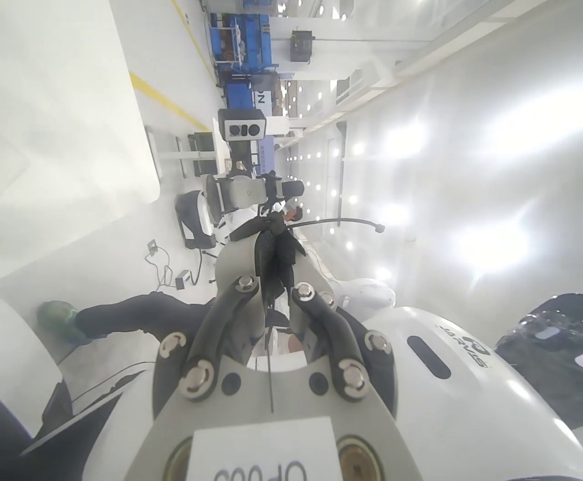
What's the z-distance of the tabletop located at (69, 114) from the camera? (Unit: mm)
The depth is 322 millimeters.

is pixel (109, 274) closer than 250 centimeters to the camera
Yes

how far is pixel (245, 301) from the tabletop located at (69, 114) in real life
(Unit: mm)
About 457 millimeters.

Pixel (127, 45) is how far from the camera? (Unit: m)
The camera is 1.61 meters from pixel (127, 45).

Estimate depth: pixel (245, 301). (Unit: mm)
The camera is 87 millimeters from pixel (245, 301).

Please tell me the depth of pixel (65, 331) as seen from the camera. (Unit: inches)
The camera is 34 inches from pixel (65, 331).

